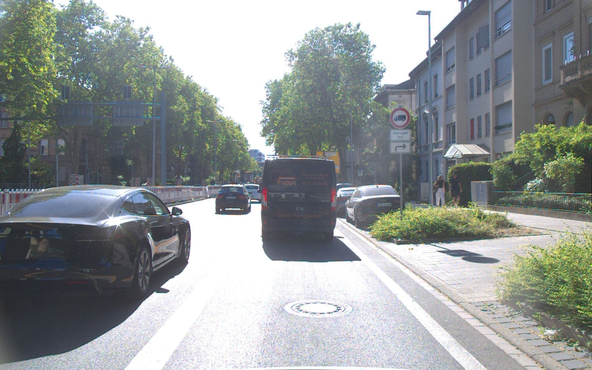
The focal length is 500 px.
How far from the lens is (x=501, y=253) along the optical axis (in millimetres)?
10346

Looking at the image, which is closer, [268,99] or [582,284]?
[582,284]

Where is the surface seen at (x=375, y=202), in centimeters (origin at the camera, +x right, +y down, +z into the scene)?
(258, 66, 1726)

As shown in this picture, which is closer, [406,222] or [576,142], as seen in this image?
[406,222]

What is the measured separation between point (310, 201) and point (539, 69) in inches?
803

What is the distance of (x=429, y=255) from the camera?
411 inches

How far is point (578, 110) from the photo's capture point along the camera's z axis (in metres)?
22.8

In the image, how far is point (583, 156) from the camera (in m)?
19.6

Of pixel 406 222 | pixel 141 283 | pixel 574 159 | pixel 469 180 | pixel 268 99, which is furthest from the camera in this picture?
pixel 268 99

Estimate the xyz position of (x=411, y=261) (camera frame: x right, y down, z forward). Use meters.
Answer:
(2.18, 1.50, 9.77)

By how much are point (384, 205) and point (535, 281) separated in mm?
11729

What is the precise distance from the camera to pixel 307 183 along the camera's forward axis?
12.9 metres

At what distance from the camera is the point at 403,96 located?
6732 centimetres

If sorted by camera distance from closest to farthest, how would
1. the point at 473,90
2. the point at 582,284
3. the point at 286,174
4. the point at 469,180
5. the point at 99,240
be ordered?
the point at 582,284 → the point at 99,240 → the point at 286,174 → the point at 469,180 → the point at 473,90

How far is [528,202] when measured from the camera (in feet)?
64.4

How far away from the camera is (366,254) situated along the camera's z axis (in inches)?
431

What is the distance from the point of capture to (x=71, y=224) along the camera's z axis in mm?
5446

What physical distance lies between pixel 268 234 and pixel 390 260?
429 cm

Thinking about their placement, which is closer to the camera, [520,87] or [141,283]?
[141,283]

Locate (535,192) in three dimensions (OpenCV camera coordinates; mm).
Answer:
(9472, 395, 20093)

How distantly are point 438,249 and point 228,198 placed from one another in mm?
15771

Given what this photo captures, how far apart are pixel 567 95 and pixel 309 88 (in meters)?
31.3

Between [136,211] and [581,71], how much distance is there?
20.5m
